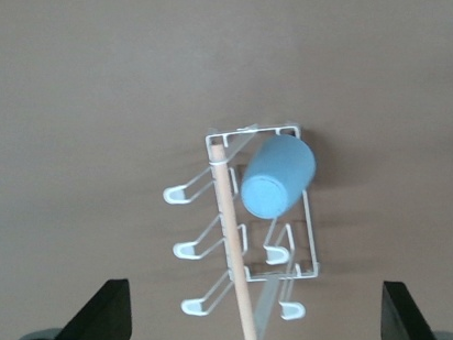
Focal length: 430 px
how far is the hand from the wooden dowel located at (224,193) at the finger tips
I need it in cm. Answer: My estimate: 28.5 centimeters.
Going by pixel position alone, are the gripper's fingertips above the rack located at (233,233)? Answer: No.
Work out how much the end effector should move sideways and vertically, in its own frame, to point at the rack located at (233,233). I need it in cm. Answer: It's 4.2 centimeters to the left and 5.7 centimeters down.
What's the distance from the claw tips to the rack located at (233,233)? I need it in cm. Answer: The gap is 29.4 centimeters.
